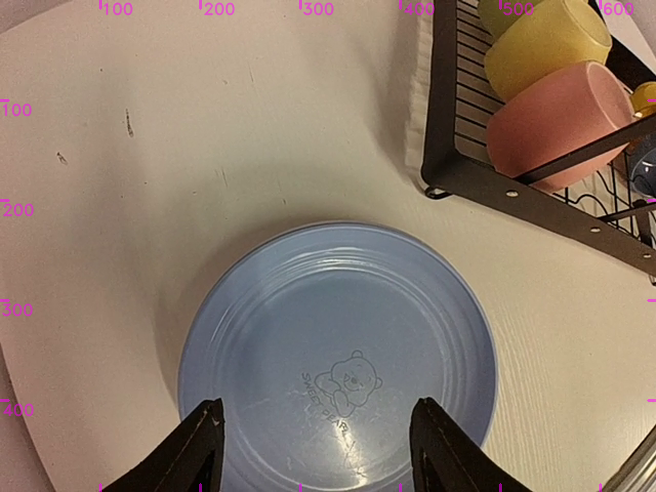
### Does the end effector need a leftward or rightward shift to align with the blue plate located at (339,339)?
right

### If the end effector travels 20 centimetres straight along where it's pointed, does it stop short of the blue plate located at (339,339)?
no

